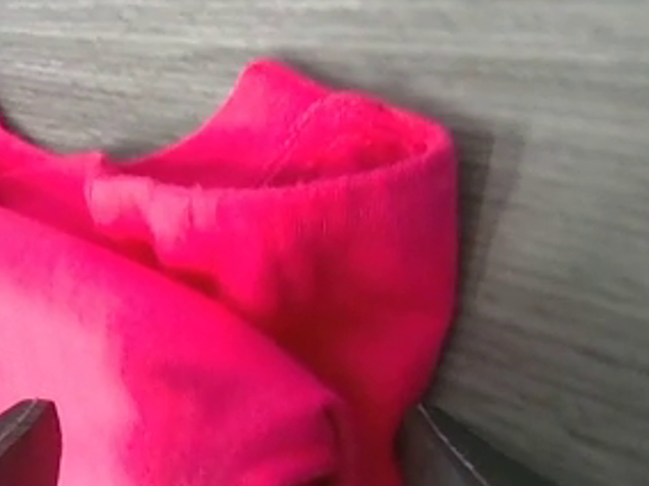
1. What is the range offset of the point at (x=219, y=175) behind the point at (x=290, y=434), in inches?
The camera's distance to the point at (x=219, y=175) is greater than its distance to the point at (x=290, y=434) by 1.4 inches.
2. If you stretched a string from the point at (x=290, y=434) straight to the point at (x=108, y=363), how long would it be, in inches?
The Euclidean distance from the point at (x=290, y=434) to the point at (x=108, y=363) measures 1.5 inches.
3. How far off is the point at (x=260, y=445) from the point at (x=219, y=175), in inches?
The point at (x=219, y=175) and the point at (x=260, y=445) are 2.2 inches apart.
4. Which of the point at (x=450, y=473) or the point at (x=446, y=221) is the shorter distance from the camera?
Between the point at (x=450, y=473) and the point at (x=446, y=221), the one more in the foreground is the point at (x=450, y=473).
5. Find the distance between the point at (x=260, y=445) and the camera. Report lengths in inches.
The z-distance from the camera to the point at (x=260, y=445) is 5.4 inches.
6. What distance separates the point at (x=285, y=271) from the camera, in inches?
In camera coordinates, the point at (x=285, y=271) has a depth of 5.7 inches.
